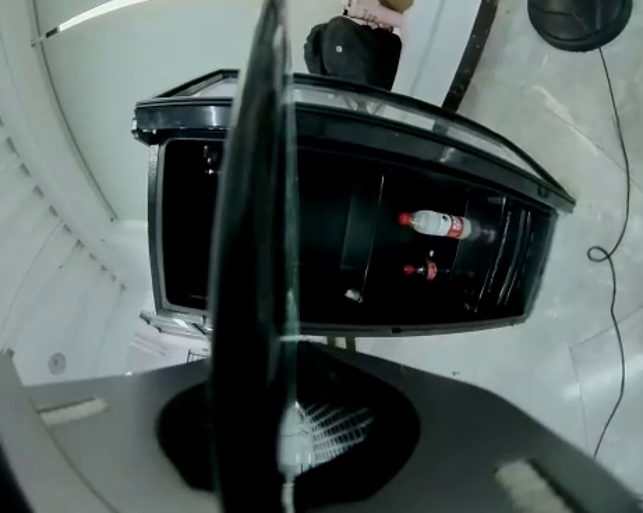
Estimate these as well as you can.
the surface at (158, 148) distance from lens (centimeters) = 27
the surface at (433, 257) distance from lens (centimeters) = 67
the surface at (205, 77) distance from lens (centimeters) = 35
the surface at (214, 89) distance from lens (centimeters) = 34
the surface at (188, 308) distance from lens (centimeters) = 36
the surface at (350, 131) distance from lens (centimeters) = 28
